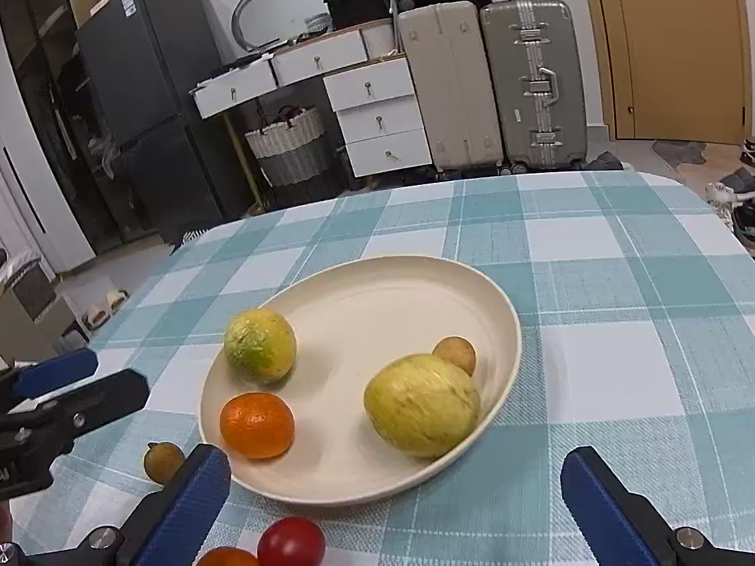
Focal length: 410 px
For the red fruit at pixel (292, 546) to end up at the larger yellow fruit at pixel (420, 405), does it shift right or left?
right
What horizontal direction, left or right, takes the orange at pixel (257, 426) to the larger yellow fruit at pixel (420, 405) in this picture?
right
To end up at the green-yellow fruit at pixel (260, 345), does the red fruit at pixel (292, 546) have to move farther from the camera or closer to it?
farther
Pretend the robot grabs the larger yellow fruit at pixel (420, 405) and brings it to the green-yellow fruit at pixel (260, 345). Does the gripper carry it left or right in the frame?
left
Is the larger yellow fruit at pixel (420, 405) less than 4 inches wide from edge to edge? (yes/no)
yes
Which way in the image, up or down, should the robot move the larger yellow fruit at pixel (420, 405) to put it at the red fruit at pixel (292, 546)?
down
